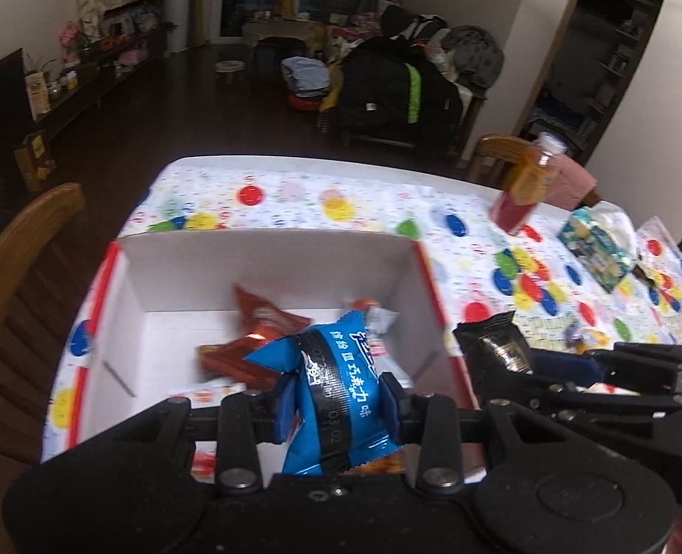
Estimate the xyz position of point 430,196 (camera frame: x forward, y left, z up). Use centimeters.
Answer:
(55.0, -14.8, 13.5)

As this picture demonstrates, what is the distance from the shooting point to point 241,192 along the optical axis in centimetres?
47.5

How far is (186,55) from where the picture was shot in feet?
10.355

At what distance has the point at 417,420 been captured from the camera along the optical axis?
98 millimetres

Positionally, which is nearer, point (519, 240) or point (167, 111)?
point (519, 240)

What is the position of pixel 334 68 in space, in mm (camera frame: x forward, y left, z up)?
(2115, 44, 1478)

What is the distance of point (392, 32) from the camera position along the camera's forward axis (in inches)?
113.62

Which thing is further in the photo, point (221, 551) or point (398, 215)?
point (398, 215)

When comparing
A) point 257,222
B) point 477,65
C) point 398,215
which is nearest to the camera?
point 257,222

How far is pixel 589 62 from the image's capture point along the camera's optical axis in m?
2.441

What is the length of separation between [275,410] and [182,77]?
3518mm

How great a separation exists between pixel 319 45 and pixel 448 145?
91.08 inches

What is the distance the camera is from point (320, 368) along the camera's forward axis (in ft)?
0.442

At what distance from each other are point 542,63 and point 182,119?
239.0 cm

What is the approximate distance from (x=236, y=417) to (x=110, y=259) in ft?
0.750

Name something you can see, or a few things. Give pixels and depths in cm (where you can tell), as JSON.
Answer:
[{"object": "teal packet", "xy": [598, 247], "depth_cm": 49.5}, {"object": "open white cardboard box", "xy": [265, 257], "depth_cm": 30.1}, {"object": "blue snack packet", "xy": [334, 391], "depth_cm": 13.0}, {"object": "black packet", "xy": [496, 344], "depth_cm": 16.8}, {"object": "wooden chair", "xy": [20, 270]}]

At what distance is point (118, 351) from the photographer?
9.50 inches

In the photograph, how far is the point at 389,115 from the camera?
171.4 cm
